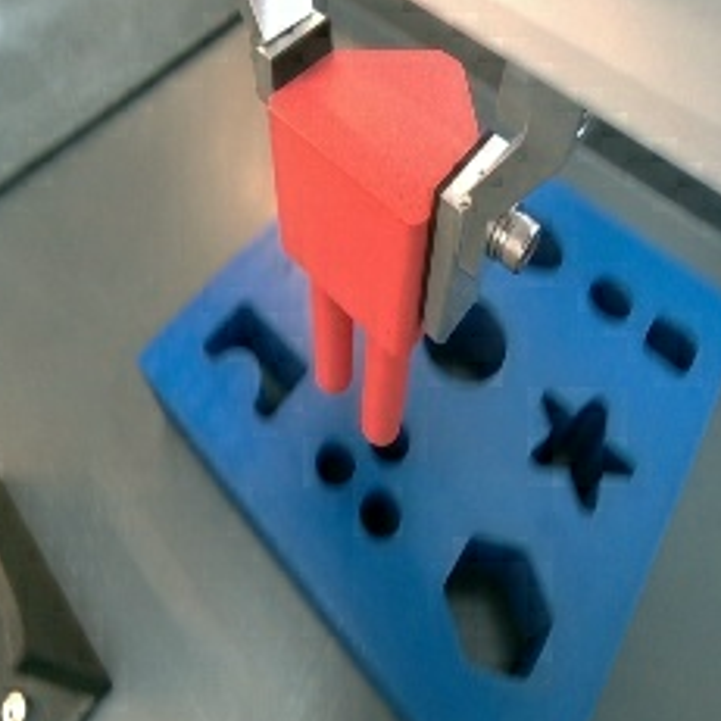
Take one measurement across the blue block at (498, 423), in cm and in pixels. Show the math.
True span ~ 24.0 cm
Opposite edges: (298, 580), (692, 272)
Span in the image = sqrt((692 - 298)**2 + (580 - 272)**2) = 500 px
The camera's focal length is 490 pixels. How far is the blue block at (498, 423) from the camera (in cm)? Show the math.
Distance = focal length * true span / span in the image = 490 * 24.0 / 500 = 23.5 cm
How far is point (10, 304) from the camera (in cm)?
32.6
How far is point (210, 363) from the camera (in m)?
0.245
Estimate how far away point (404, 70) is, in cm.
13.5
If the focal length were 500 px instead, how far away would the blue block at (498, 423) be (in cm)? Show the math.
Distance = focal length * true span / span in the image = 500 * 24.0 / 500 = 24.0 cm
